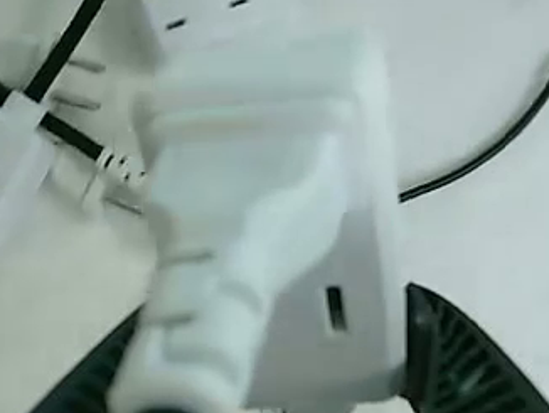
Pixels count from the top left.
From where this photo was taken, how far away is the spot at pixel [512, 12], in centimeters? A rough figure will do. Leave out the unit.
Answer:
28
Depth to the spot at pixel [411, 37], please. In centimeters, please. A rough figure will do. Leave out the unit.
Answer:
27
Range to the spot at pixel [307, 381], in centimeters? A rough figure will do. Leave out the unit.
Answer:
13
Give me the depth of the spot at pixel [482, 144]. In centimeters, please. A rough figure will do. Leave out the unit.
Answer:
27
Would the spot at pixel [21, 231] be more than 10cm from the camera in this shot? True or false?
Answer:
true
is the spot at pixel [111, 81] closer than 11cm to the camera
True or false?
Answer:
false
